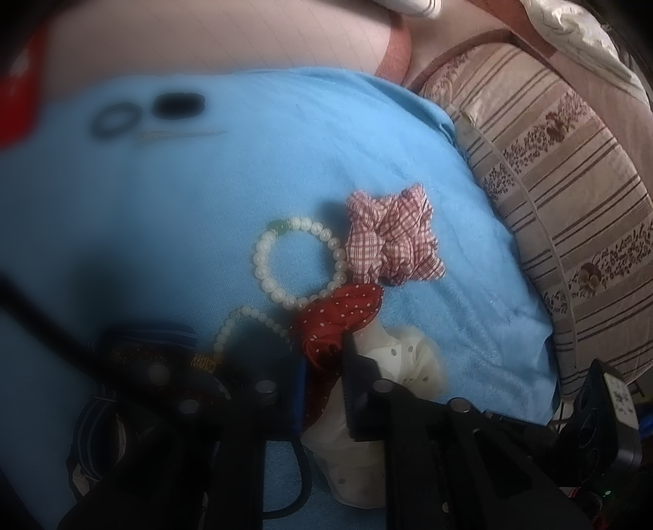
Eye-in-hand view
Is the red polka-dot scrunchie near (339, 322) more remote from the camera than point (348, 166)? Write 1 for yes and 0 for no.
0

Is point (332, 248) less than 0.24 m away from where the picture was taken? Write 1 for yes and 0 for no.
1

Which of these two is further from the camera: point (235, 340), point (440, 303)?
point (440, 303)

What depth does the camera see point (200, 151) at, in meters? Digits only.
0.163

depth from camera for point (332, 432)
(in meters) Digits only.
0.098

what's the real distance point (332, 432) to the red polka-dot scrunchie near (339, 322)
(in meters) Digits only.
0.054

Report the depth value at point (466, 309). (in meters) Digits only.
0.211

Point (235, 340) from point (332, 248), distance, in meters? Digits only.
0.093

